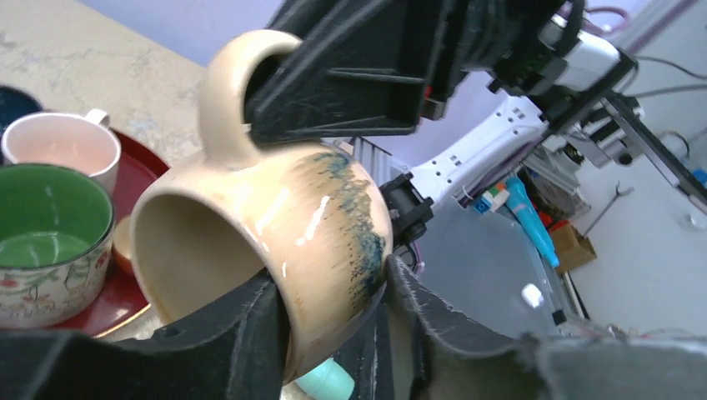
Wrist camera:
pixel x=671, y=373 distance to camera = 1.2 inches
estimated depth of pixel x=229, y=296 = 3.8 inches
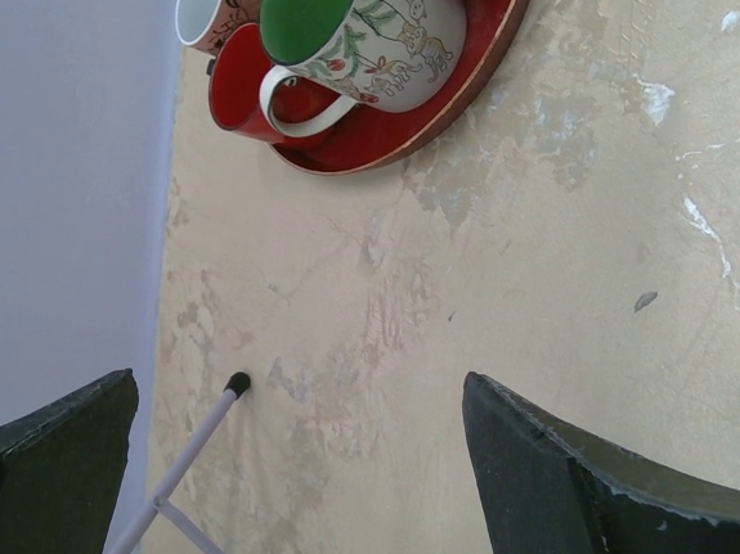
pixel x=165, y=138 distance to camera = 28.3 inches
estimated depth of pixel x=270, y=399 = 20.5 inches
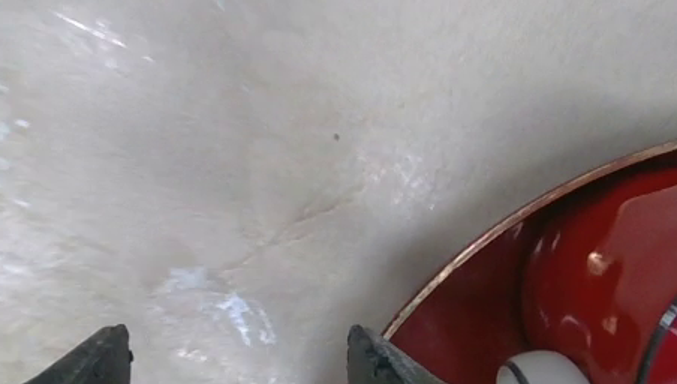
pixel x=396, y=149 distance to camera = 8.9 inches
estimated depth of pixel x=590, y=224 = 7.9 inches
